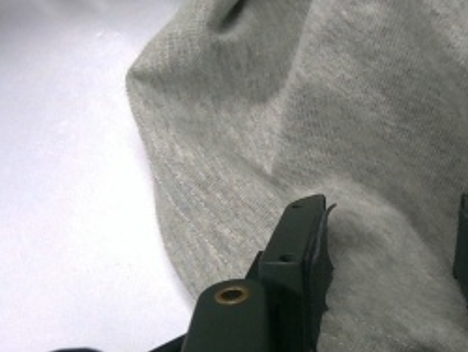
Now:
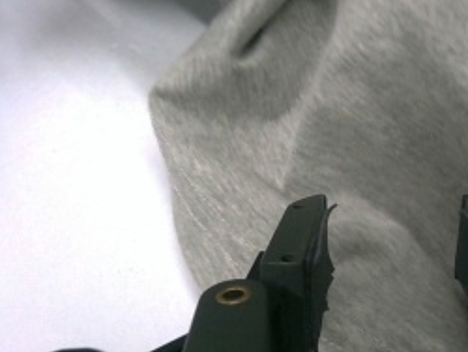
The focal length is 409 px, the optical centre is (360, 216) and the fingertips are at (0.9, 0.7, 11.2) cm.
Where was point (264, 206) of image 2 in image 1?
[251, 195]
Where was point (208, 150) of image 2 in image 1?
[189, 135]
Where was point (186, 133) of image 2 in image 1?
[166, 117]
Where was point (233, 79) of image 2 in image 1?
[213, 55]
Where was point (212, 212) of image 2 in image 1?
[195, 201]
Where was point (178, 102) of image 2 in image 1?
[158, 84]
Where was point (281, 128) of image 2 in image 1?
[270, 110]
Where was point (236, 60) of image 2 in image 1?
[216, 34]
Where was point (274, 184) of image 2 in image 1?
[261, 170]
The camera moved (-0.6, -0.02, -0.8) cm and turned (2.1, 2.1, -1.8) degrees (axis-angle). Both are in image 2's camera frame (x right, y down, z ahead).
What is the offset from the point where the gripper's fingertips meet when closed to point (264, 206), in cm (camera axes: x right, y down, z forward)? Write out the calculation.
In image 1: (251, 195)
Lens distortion: small
With the camera's turn undone = (251, 195) rotated by (-2.1, -2.1, 1.8) degrees = (235, 206)
Shift in x = 235 - 264 = -29 px
Pixels from centre = 235 - 360 = -125 px
Depth = (focal length · move right - pixels from centre · move ahead) / shift = (409 · (-0.6) - (-125) · (-0.8)) / (-29) = (-245.4 - 100) / (-29) = -345.4 / (-29) = 11.9 cm
Right of the camera = (x - centre x) · depth / focal length = (264 - 360) · 11.9 / 409 = -2.8 cm
Down from the camera = (y - centre y) · depth / focal length = (206 - 216) · 11.9 / 409 = -0.3 cm
From the fingertips = (right, down, depth) - fingertips = (-2.8, -0.3, 11.9) - (0.9, 0.7, 11.2) = (-3.7, -1.0, 0.7) cm
Would the fingertips close on that exact spot? maybe
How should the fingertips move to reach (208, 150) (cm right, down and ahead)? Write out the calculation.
In image 1: (189, 135)
Lens distortion: small
With the camera's turn undone = (189, 135) rotated by (-2.1, -2.1, 1.8) degrees = (175, 144)
Shift in x = 175 - 208 = -33 px
Pixels from centre = 175 - 360 = -185 px
Depth = (focal length · move right - pixels from centre · move ahead) / shift = (409 · (-0.6) - (-185) · (-0.8)) / (-33) = (-245.4 - 148) / (-33) = -393.4 / (-33) = 11.9 cm
Right of the camera = (x - centre x) · depth / focal length = (208 - 360) · 11.9 / 409 = -4.4 cm
Down from the camera = (y - centre y) · depth / focal length = (150 - 216) · 11.9 / 409 = -1.9 cm
From the fingertips = (right, down, depth) - fingertips = (-4.4, -1.9, 11.9) - (0.9, 0.7, 11.2) = (-5.3, -2.6, 0.7) cm
Would the fingertips close on that exact spot? no
